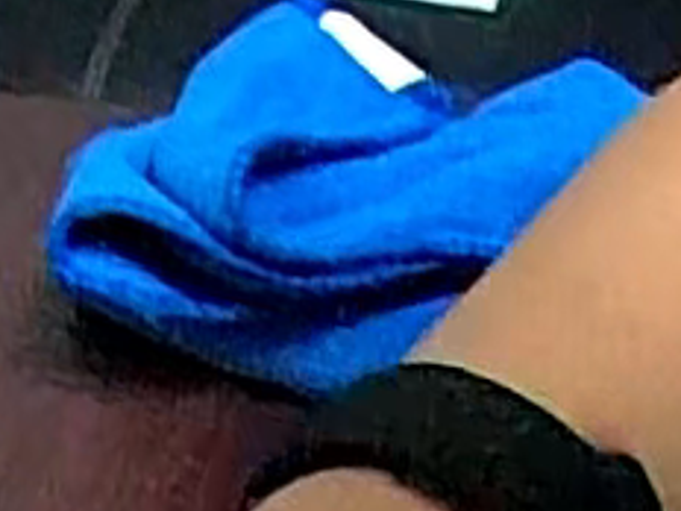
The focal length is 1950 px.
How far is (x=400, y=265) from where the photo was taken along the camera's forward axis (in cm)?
46.5

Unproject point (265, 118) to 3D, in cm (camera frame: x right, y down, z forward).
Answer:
(-2.0, -3.7, 53.2)

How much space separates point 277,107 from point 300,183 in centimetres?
5.1

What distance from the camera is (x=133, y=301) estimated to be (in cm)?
49.1

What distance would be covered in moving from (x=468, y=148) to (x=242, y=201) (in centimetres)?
6.1

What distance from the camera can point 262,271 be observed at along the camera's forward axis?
47.0 centimetres

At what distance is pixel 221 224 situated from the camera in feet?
1.549

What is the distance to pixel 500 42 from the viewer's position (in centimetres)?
170.4

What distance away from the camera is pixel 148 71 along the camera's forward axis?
2.068 m

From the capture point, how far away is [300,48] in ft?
1.730

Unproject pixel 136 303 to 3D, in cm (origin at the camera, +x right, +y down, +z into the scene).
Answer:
(-5.1, 1.2, 49.2)

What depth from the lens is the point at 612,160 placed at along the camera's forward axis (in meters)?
0.320

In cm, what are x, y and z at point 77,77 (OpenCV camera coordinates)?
(-28.1, -19.1, 209.6)

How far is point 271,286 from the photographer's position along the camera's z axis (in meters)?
0.473
